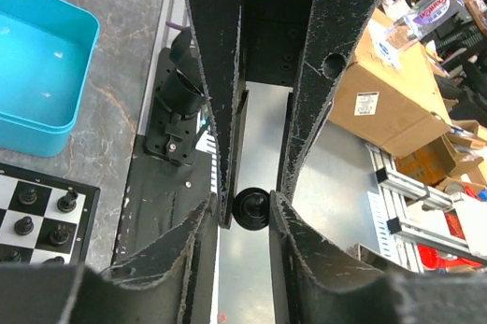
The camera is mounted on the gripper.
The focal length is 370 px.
<question>In standard image coordinates, is the x value of the blue tray at (x=15, y=68) greater than half the image width?</question>
<answer>No.</answer>
<question>If the chessboard at (x=7, y=213) gets towed away from the middle of the image, which side goes first, left or right?</question>
<answer>Left.</answer>
